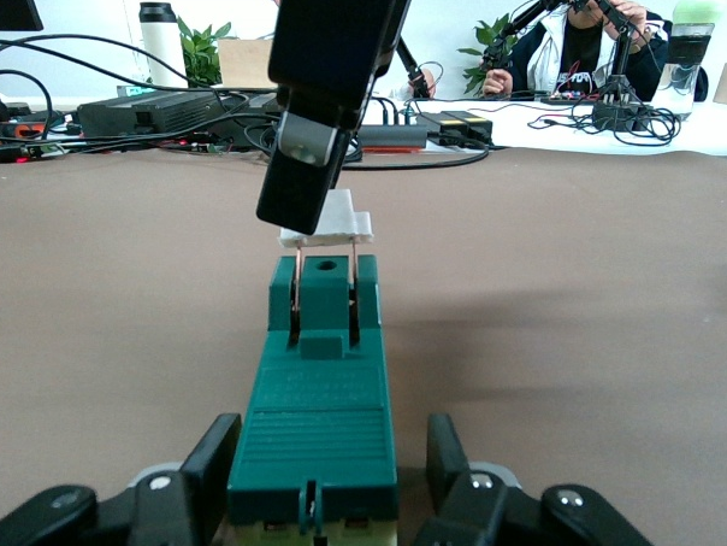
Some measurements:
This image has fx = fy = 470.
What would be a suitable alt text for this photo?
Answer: Black robot grippers around a green electrical switch with a white handle on a brown surface, with cluttered electronics behind.
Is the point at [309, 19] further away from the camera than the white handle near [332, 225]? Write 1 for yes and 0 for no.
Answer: 0
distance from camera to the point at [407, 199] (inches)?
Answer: 17.0 in
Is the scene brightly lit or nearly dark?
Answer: Brightly lit
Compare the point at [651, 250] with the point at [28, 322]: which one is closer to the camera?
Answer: the point at [28, 322]
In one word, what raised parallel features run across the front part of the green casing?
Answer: Ridges
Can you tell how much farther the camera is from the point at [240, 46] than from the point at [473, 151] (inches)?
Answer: 16.7 in
